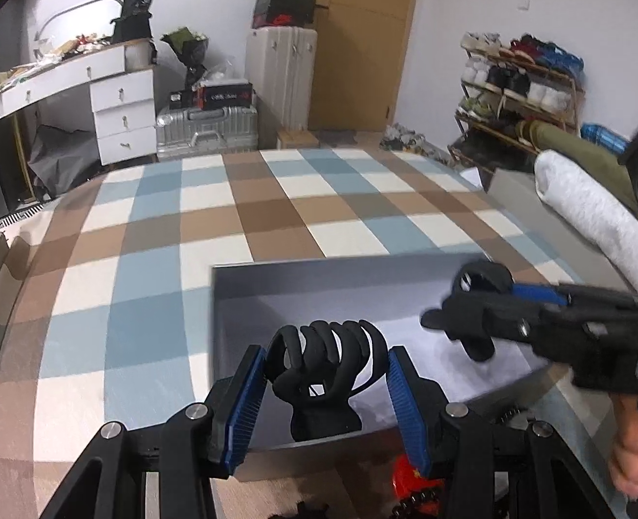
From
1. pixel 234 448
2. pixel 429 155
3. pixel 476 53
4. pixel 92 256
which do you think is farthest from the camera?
pixel 429 155

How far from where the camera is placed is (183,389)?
15.7 centimetres

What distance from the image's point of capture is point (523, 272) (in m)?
0.295

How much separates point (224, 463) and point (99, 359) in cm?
16.2

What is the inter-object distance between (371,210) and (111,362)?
0.307 m

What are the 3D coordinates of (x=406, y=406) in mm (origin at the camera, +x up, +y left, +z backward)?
(-45, -27, -82)

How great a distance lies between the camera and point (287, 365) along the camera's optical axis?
0.371 ft

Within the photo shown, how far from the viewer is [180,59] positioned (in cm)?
130.2

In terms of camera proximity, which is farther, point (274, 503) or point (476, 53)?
point (476, 53)

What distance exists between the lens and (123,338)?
176mm

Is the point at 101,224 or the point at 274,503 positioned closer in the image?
the point at 274,503

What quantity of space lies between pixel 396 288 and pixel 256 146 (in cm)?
133.9

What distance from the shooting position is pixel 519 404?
0.164 m

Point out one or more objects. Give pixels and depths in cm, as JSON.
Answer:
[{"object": "open grey box", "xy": [276, 282], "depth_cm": 16.1}, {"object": "black hand-shaped jewelry stand", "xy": [323, 376], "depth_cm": 10.1}, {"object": "checked bed", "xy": [155, 238], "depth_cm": 26.7}]

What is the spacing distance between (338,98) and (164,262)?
2145 mm

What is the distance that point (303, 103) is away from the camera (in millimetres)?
1467

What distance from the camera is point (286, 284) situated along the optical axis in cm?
16.4

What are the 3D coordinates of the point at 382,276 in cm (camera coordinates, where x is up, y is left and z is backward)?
(-1.0, -3.9, -18.3)
